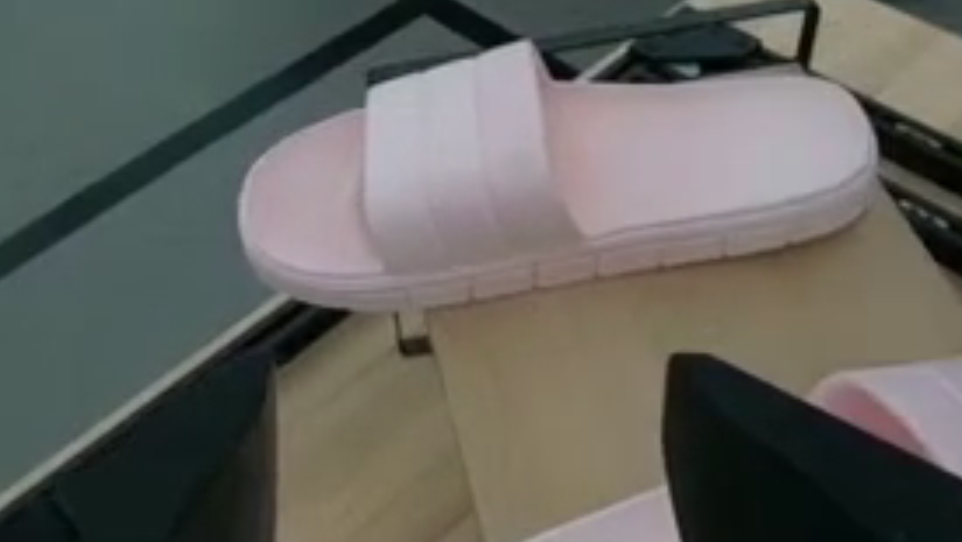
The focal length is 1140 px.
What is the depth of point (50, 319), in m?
1.729
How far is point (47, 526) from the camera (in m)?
0.070
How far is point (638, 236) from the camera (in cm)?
41.9
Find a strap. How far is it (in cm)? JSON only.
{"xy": [460, 176], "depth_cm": 40.8}
